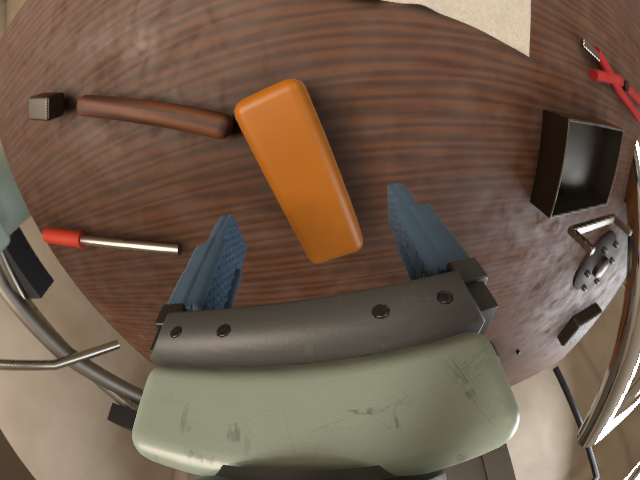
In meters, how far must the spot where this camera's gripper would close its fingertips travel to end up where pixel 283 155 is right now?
0.06

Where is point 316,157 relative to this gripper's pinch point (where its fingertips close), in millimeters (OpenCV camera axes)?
(2, -46, 21)

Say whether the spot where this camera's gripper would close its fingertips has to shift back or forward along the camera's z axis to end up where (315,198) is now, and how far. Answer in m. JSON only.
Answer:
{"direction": "forward", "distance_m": 0.041}

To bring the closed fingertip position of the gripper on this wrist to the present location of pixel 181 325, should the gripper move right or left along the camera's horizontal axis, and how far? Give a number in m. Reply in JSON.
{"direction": "left", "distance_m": 0.039}

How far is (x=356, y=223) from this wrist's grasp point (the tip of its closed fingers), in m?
0.07

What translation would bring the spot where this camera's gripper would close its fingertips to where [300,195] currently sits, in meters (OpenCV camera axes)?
(-0.010, -0.021, 0.039)

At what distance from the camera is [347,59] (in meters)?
0.17

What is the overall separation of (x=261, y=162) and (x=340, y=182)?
0.205 ft

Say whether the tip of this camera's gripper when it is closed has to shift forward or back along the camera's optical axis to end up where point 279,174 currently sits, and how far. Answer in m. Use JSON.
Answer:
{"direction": "forward", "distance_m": 0.028}

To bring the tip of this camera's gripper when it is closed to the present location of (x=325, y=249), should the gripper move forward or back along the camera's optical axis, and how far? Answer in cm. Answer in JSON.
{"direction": "forward", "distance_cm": 7.0}

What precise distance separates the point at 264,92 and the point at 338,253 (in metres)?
0.15

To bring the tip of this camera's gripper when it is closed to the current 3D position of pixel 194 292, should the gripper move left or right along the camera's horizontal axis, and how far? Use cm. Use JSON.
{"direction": "left", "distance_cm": 4.8}

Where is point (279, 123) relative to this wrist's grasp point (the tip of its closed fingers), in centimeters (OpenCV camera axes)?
(-2.3, -6.7, 0.6)

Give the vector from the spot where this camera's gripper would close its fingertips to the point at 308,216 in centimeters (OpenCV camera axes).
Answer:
(-0.5, -0.5, 5.0)

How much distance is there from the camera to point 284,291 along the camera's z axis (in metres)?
0.33

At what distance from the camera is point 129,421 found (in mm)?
664

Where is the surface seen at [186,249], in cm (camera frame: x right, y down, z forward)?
(-16.9, 1.2, 28.6)

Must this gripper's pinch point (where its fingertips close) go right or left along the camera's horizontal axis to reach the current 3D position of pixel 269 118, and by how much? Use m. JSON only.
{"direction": "left", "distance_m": 0.030}

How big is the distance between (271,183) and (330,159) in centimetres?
4.9

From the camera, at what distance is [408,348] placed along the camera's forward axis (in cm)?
5.2
